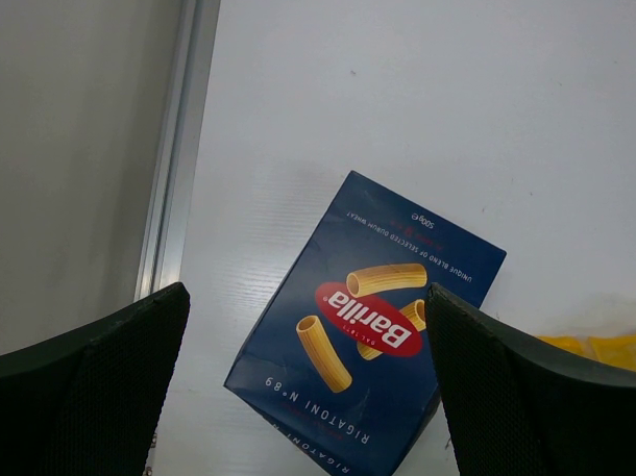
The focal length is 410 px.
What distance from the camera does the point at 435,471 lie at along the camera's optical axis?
0.344 m

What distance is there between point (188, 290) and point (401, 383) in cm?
21.2

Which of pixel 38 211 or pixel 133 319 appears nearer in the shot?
pixel 133 319

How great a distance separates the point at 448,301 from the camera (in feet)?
0.394

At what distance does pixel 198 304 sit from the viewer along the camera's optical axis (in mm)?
382

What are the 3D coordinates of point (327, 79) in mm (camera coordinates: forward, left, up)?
(428, -10, 165)

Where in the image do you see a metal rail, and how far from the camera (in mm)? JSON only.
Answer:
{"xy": [179, 147], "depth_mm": 425}

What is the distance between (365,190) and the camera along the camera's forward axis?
0.321m

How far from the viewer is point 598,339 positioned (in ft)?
1.119

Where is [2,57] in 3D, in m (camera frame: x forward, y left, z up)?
(0.351, 0.270, 0.154)

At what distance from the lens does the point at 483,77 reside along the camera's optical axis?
1.387 feet

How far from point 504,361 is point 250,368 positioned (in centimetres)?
24.3

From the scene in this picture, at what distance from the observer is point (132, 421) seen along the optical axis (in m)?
0.106

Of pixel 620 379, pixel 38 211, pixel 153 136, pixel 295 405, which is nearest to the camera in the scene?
pixel 620 379

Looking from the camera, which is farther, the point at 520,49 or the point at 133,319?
the point at 520,49

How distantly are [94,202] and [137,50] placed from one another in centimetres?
17.0

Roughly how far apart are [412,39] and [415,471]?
0.422 m

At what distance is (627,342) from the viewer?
1.070ft
